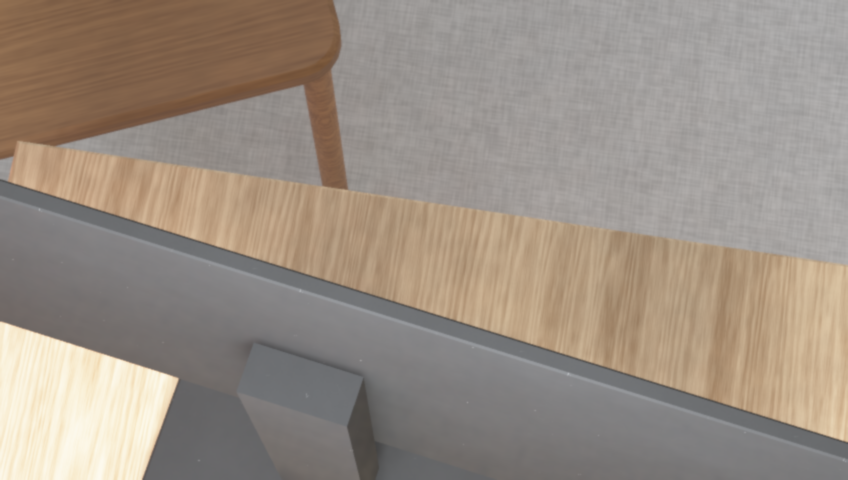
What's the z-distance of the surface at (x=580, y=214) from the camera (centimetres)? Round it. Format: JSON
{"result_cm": 206}

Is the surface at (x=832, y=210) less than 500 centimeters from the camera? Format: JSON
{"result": true}

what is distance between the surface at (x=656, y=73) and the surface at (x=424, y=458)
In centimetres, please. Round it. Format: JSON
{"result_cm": 108}

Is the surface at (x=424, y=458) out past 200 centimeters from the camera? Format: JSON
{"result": false}

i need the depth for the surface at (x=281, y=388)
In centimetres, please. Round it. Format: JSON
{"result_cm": 85}

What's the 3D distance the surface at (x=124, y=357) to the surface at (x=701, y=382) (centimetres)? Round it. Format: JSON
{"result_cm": 36}

